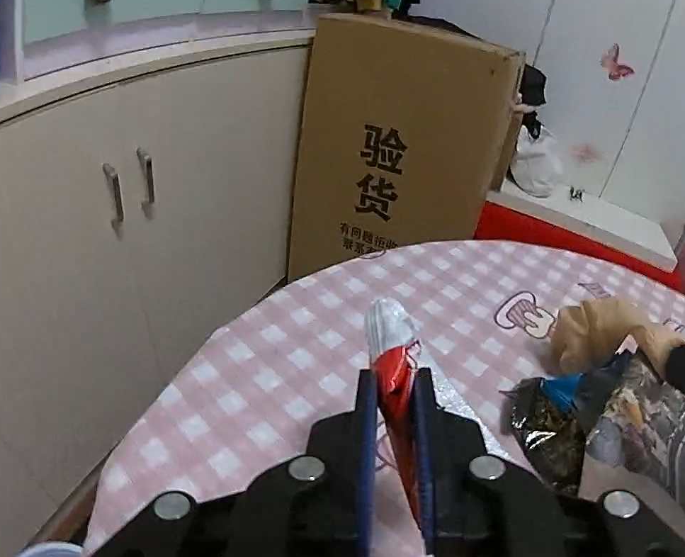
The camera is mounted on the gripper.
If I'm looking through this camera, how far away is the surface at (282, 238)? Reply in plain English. Along the camera's viewing axis, the surface at (282, 238) is 46.8 inches out.
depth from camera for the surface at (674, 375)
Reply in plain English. The depth of the surface at (674, 375) is 5.3 inches.
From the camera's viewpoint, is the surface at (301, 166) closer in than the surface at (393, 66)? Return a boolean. false
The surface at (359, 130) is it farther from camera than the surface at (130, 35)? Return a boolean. true
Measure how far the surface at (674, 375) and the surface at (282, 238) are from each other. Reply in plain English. As the crow flies, the surface at (674, 375) to the surface at (282, 238) is 43.5 inches.
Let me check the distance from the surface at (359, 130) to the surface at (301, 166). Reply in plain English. The distance from the surface at (359, 130) to the surface at (301, 166) is 7.4 inches.
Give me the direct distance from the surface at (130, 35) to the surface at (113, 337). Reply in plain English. The surface at (113, 337) lies at a distance from the surface at (130, 35) of about 20.7 inches.
